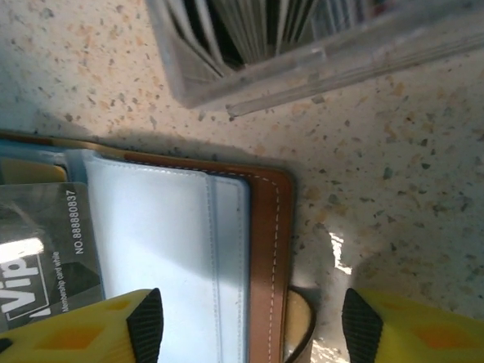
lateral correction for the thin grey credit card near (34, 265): Left.
